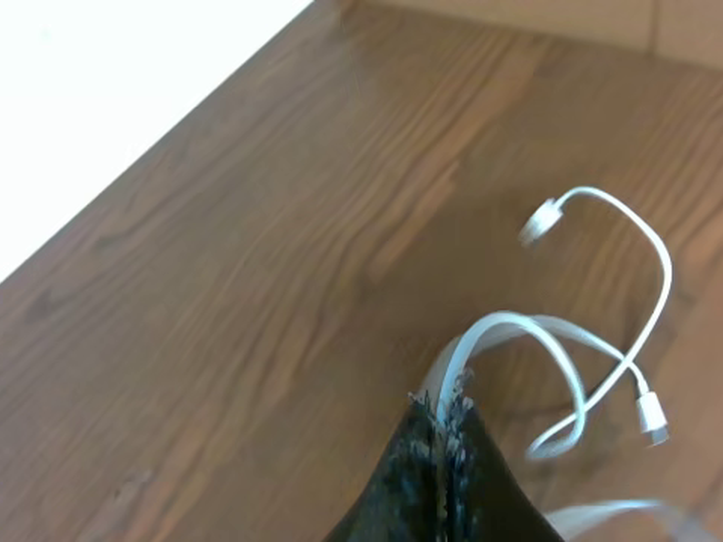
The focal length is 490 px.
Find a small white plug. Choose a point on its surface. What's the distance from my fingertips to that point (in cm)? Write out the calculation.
Where the fingertips would meet: at (431, 447), depth ≈ 9.5 cm
Small white plug: at (546, 217), depth ≈ 33.5 cm
Ahead = object depth − fingertip depth = 33.5 − 9.5 = 24.0 cm
Right of the fingertips ≈ 7.8 cm
Down from the fingertips ≈ -7.0 cm
Distance = √(ahead² + right² + down²) = √(24.0² + 7.8² + (-7.0)²) = 26.2 cm
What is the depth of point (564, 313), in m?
0.29
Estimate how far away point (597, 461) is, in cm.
24.8
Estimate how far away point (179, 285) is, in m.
0.40
